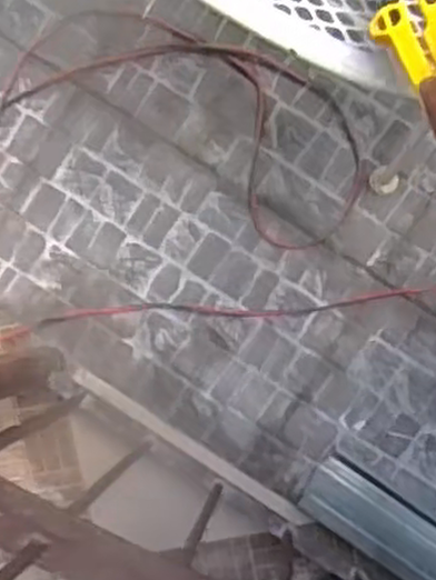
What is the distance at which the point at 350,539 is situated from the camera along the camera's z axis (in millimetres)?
1059

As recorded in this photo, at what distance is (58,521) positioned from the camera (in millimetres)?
640

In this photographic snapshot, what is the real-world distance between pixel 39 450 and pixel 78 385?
0.137 m

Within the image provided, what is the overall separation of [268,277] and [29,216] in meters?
0.327

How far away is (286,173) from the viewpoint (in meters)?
1.087

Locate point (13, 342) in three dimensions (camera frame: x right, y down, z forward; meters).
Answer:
(-0.272, 0.072, 1.112)

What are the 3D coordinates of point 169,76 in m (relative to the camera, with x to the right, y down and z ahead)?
(-0.061, -0.268, 1.088)

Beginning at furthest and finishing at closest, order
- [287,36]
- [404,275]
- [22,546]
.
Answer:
[404,275] → [287,36] → [22,546]

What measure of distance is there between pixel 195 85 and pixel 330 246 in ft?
0.877

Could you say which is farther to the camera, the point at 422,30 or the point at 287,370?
the point at 287,370

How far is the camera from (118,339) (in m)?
1.107

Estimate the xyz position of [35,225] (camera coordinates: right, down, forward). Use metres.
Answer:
(-0.242, -0.084, 1.116)

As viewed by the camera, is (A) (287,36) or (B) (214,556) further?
(B) (214,556)

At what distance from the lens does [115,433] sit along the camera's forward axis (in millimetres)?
1069

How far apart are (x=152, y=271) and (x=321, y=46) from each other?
1.479 ft

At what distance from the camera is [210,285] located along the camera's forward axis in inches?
43.34

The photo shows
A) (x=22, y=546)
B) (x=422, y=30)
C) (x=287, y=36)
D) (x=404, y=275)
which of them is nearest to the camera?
(x=22, y=546)

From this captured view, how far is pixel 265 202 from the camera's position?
42.76 inches

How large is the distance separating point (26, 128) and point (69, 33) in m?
0.131

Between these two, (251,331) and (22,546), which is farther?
(251,331)

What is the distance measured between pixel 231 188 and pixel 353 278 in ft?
0.643

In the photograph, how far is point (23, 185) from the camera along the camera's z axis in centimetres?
111.7

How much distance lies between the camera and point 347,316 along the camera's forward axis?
3.574 feet
